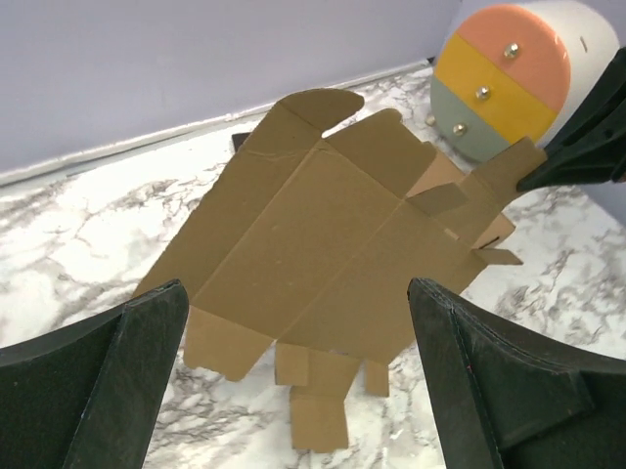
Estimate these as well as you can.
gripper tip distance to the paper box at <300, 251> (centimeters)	15.8
